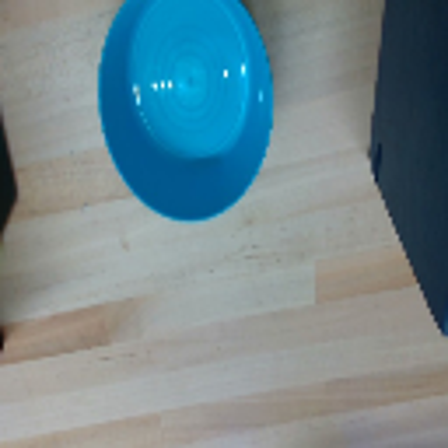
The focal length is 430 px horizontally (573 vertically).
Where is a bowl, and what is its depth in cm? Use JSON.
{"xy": [190, 141], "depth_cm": 34.2}
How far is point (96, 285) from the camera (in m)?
0.380
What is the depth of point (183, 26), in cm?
31.4
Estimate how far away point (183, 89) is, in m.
0.329
